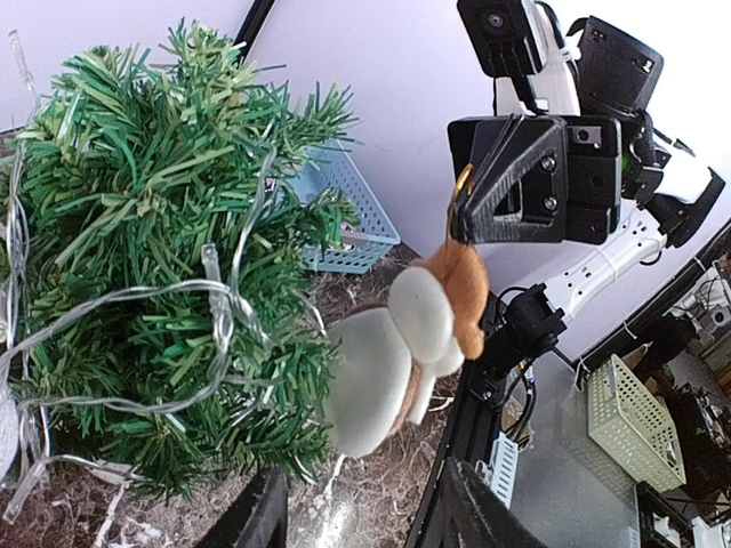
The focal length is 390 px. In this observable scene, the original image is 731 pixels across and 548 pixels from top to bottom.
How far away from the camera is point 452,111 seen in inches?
26.05

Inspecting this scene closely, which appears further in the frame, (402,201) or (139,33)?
(402,201)

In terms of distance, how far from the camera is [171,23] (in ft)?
1.773

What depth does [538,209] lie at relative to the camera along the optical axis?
186 mm

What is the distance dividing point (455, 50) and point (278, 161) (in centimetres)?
61.9

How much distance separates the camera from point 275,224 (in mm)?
141

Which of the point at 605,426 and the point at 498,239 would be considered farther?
the point at 605,426

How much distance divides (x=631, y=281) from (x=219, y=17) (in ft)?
3.180

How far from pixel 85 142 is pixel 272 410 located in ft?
0.457

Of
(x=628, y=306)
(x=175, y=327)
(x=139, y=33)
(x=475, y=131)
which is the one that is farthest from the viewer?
(x=628, y=306)

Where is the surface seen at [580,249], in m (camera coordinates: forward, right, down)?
(0.671, 0.433, -0.050)

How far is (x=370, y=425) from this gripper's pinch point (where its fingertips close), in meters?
0.090

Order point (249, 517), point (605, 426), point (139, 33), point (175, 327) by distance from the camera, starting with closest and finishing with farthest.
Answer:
point (249, 517)
point (175, 327)
point (139, 33)
point (605, 426)

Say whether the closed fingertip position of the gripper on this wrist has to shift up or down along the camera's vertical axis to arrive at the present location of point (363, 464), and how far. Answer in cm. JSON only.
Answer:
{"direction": "down", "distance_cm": 13.3}

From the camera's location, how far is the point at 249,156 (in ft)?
0.345

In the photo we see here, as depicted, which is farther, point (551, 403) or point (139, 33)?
point (551, 403)

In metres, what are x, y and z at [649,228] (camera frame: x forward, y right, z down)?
(0.423, 0.394, -0.063)

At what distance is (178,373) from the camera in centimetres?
9.5

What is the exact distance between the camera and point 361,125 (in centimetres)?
73.9

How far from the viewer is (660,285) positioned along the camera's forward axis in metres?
0.622

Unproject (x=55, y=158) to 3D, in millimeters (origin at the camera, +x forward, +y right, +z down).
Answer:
(89, -89, -35)

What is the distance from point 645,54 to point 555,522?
21.53 inches

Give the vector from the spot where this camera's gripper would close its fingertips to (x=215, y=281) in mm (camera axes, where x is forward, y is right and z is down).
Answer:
(6, -39, -52)

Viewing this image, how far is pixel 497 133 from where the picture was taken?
0.590 ft

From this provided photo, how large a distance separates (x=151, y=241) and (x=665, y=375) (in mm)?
4207

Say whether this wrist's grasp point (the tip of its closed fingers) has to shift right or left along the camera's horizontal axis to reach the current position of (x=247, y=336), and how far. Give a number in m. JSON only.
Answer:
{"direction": "left", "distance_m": 0.032}

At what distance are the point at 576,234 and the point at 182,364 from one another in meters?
0.196
